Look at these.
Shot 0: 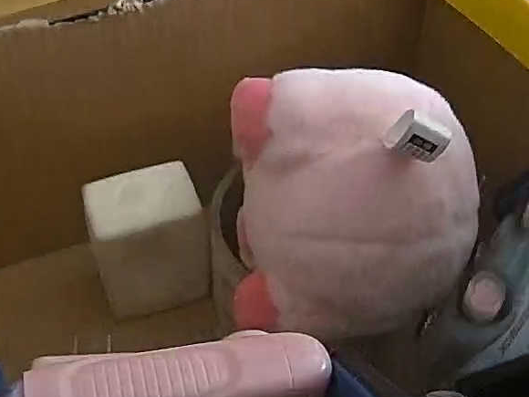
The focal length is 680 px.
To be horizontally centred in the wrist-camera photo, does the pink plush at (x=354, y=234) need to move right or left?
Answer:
left
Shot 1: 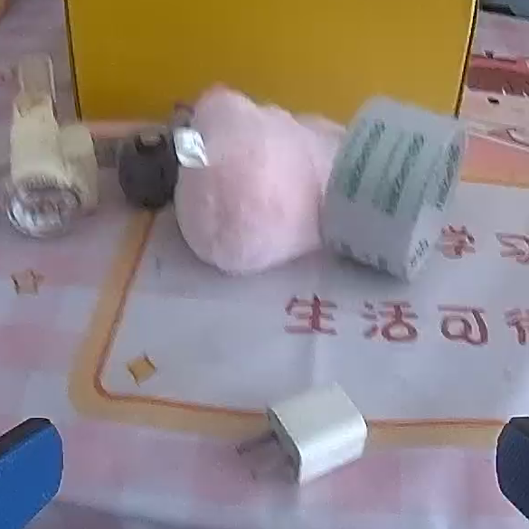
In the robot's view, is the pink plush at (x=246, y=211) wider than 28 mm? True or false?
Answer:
True.
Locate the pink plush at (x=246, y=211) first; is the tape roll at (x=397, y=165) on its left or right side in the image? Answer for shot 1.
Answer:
right
